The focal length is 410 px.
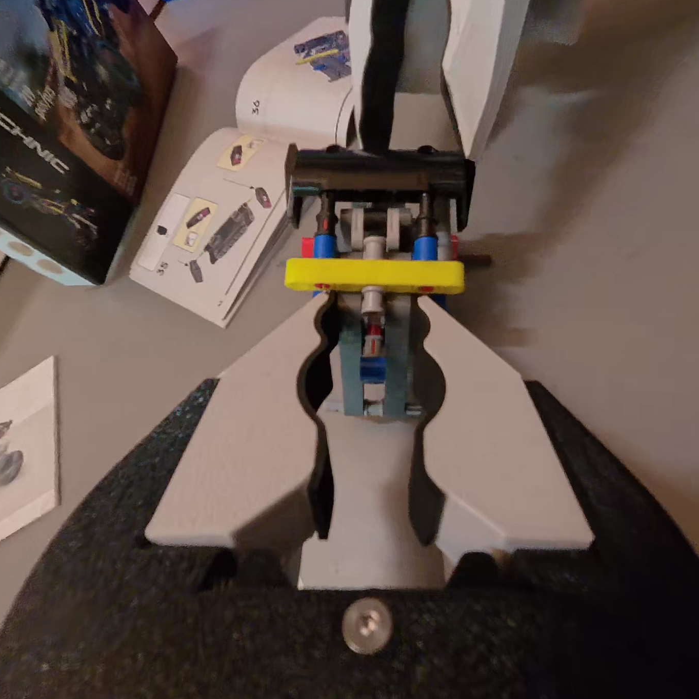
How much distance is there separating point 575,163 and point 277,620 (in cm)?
22.2

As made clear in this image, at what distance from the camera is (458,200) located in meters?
0.135

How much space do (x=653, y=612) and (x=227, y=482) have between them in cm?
6.6

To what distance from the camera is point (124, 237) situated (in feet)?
1.027

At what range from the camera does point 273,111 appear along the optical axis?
284 mm

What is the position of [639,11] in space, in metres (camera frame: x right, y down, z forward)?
(0.159, -0.186, 0.215)

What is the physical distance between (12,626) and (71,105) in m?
0.327

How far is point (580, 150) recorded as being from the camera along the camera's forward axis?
195mm

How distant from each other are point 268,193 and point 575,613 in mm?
247

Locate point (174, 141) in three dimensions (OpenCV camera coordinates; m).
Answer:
(-0.142, -0.171, 0.343)

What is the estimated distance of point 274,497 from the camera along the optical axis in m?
0.070

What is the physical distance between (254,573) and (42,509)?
234mm

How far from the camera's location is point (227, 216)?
10.20 inches

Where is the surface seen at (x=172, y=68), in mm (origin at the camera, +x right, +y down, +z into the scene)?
(-162, -261, 385)

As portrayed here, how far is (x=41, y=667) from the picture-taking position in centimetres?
5.2

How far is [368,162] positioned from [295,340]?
65mm

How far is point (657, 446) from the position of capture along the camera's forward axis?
0.451 feet

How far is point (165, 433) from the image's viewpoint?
0.083 m
